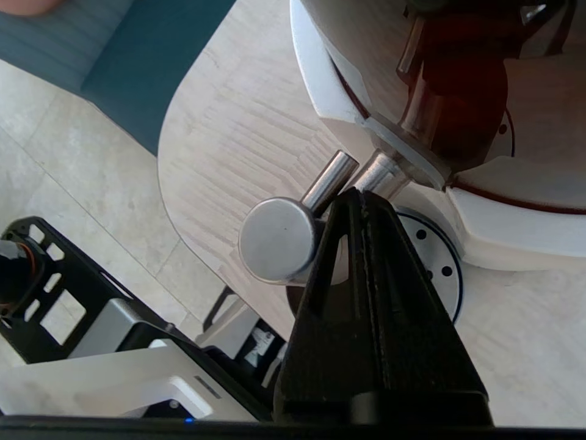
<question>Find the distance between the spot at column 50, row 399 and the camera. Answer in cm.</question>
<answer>30.1 cm</answer>
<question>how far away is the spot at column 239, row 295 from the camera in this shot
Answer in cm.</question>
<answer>40.5 cm</answer>
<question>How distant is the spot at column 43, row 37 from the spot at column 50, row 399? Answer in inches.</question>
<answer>37.0 in</answer>
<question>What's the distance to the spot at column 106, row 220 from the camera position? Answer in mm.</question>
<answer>1628 mm</answer>
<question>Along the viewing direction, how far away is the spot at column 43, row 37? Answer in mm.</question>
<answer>951 mm</answer>
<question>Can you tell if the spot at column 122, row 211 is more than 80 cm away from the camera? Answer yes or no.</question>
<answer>yes</answer>
